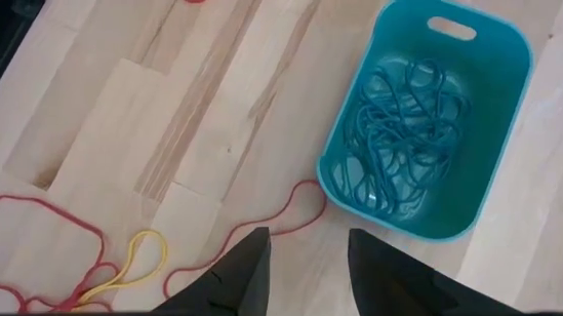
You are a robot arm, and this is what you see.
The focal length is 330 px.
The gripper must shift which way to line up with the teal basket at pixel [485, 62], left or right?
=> Right
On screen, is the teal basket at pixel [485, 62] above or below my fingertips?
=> Above
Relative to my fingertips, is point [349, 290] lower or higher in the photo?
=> Lower
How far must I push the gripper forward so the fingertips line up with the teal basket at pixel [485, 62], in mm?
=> Approx. 159 mm
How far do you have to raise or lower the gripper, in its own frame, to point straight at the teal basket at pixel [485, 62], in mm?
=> 57 mm up
